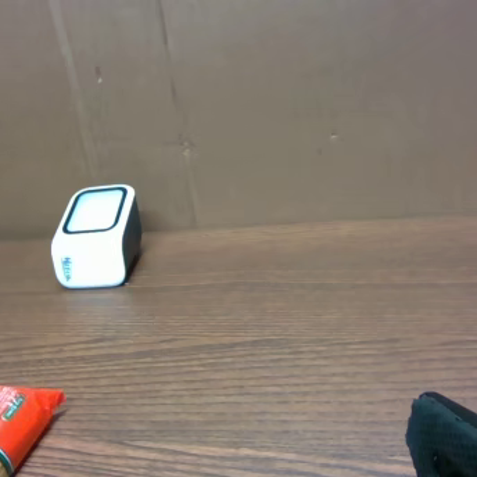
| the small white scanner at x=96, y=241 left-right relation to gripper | left |
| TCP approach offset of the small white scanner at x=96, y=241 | 40 cm |
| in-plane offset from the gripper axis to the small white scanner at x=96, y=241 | left 12 cm / down 14 cm |
